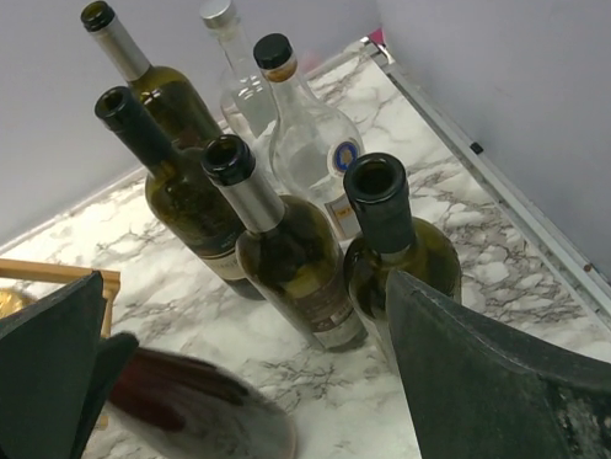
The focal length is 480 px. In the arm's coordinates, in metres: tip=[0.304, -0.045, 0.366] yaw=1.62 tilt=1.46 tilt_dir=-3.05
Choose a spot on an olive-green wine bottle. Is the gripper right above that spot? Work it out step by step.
Olive-green wine bottle: pixel (396, 240)
Going straight down, the gripper lands at: (397, 451)
Error right in the image ≈ 0.043 m
Error up in the image ≈ 0.067 m
Image right, in the arm's axes = (cos(yaw), sin(yaw)) = (cos(1.62), sin(1.62)) = (-0.049, 0.999)
Image up, in the arm's axes = (-sin(yaw), cos(yaw)) = (-0.999, -0.049)
Move = error right × image right + error up × image up = 0.043 × (-0.049, 0.999) + 0.067 × (-0.999, -0.049) = (-0.069, 0.040) m
New position = tip + move = (0.304, -0.045) + (-0.069, 0.040) = (0.235, -0.005) m
Distance to move = √((-0.069)² + 0.040²) = 0.080 m
Lined up (within 0.02 m)? 0.080 ≥ 0.02, so no
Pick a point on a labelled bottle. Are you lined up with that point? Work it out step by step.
Labelled bottle: pixel (314, 145)
Going straight down, the gripper lands at: (397, 451)
Error right in the image ≈ -0.015 m
Error up in the image ≈ 0.225 m
Image right, in the arm's axes = (cos(yaw), sin(yaw)) = (cos(1.62), sin(1.62)) = (-0.049, 0.999)
Image up, in the arm's axes = (-sin(yaw), cos(yaw)) = (-0.999, -0.049)
Move = error right × image right + error up × image up = -0.015 × (-0.049, 0.999) + 0.225 × (-0.999, -0.049) = (-0.224, -0.026) m
New position = tip + move = (0.304, -0.045) + (-0.224, -0.026) = (0.080, -0.071) m
Distance to move = √((-0.224)² + (-0.026)²) = 0.226 m
Lined up (within 0.02 m)? 0.226 ≥ 0.02, so no
